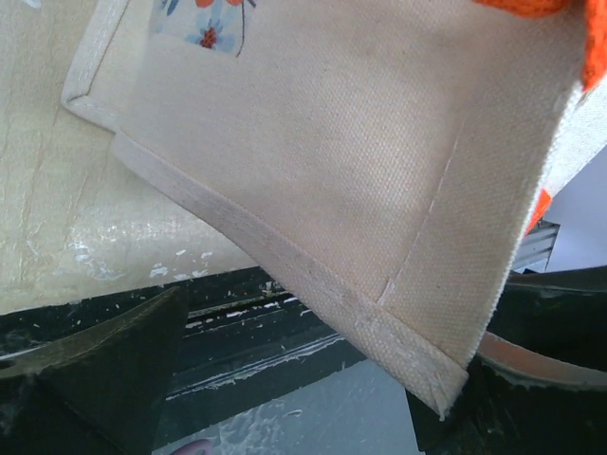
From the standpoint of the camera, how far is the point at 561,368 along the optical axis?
0.238 ft

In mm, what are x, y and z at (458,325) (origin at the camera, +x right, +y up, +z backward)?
(35, -22, -85)

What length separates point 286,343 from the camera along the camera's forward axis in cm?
36.2

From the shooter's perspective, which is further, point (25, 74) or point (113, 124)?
point (113, 124)

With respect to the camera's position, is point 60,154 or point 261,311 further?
point 261,311

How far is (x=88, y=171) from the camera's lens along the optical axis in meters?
0.22

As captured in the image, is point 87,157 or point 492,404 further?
point 87,157

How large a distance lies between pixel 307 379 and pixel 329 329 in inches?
2.30

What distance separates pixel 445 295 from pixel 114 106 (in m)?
0.21

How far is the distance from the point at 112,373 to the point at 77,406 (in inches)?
0.51

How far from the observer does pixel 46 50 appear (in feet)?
0.62

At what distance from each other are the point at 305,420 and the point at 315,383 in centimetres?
4.8

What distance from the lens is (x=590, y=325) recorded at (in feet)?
0.54

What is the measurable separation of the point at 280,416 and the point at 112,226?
0.27m

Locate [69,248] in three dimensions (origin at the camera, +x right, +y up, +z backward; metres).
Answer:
(-0.148, -0.011, -0.227)

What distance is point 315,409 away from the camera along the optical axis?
1.375ft

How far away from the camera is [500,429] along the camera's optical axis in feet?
0.25

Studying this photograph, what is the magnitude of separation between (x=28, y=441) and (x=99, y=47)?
206mm

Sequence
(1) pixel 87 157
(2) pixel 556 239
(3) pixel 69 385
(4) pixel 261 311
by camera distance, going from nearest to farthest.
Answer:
(3) pixel 69 385 < (1) pixel 87 157 < (4) pixel 261 311 < (2) pixel 556 239

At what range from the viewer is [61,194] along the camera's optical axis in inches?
8.46

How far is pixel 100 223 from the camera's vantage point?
23.3cm

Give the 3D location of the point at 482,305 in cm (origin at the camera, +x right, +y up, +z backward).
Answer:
(3.9, -1.7, -8.3)

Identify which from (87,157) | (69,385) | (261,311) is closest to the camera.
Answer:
(69,385)
